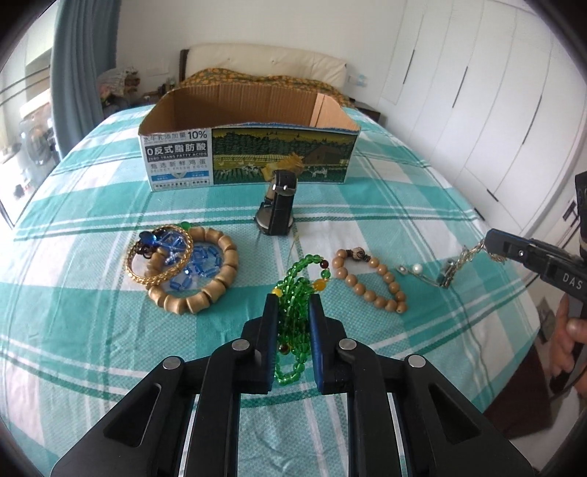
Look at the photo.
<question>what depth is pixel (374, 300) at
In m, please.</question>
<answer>0.189m</answer>
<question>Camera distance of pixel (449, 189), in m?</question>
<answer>0.397m</answer>
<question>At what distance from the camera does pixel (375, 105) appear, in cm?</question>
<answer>244.5cm</answer>
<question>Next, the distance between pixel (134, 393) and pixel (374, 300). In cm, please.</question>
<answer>18.9cm</answer>
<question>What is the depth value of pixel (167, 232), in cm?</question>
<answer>18.7cm</answer>
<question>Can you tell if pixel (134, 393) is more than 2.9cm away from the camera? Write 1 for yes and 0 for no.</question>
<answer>1</answer>
